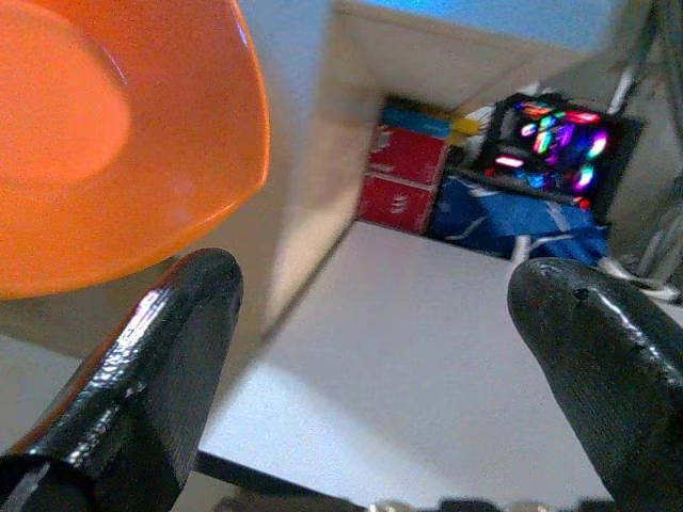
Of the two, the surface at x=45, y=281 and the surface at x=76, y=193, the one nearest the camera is the surface at x=45, y=281.
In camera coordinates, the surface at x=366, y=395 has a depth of 31.5 cm.
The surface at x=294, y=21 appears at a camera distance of 32.2 cm.
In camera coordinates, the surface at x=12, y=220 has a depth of 18.4 cm.
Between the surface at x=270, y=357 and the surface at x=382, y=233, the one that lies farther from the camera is the surface at x=382, y=233.
